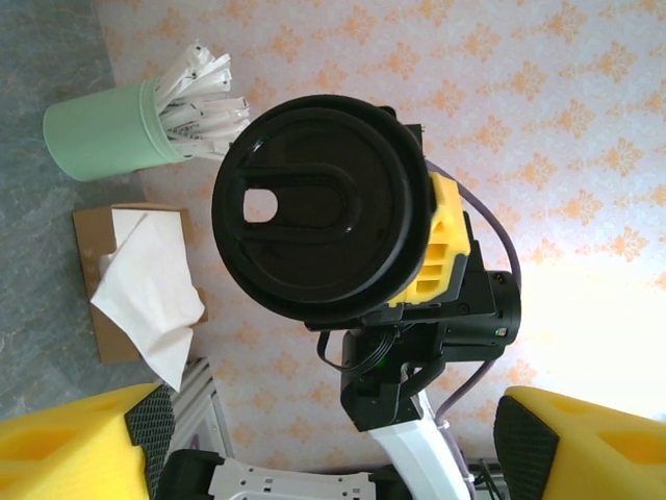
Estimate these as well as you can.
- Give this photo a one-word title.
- Robotics
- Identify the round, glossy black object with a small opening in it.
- A cup lid
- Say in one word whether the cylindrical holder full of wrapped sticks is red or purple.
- Green
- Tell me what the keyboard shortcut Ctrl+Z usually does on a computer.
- Undoes the last action
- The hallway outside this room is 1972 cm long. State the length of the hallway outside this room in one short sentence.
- The hallway is 1972 cm long.
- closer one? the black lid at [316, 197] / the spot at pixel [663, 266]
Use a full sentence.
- Looking at the black lid at [316, 197] and the spot at pixel [663, 266], the camera sits closer to the black lid at [316, 197].
